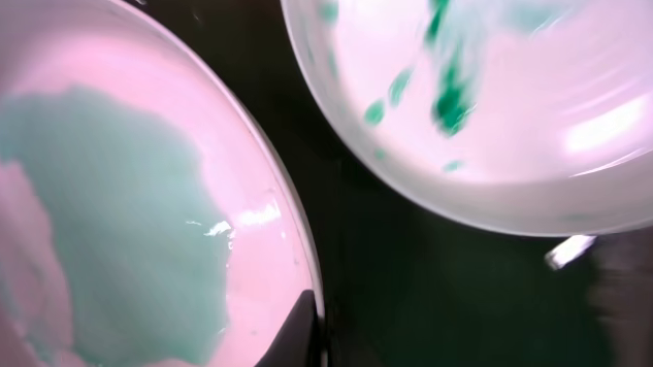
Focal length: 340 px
what depth is the point at (47, 255) at
Measure in centimetres.
=> I'd say 15 cm.
Along the viewing direction, how far away is the point at (530, 129)? Measure in centimetres.
=> Somewhere near 13 cm.
Depth of the point at (276, 129) from the viewer? Measure in centimetres.
=> Close to 14 cm.
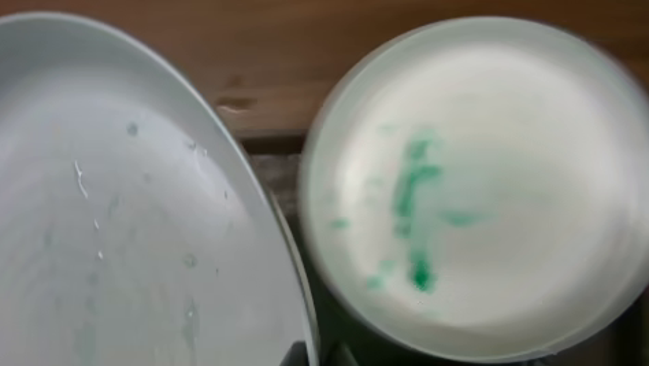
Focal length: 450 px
what depth is the point at (164, 18) at
Measure in centimetres.
=> I'd say 39 cm.
Along the viewing direction, how far away is the point at (373, 285)? Measure in centimetres.
=> Somewhere near 27 cm.
Depth of the point at (603, 236) from the viewer? Measure in centimetres.
=> Close to 23 cm.
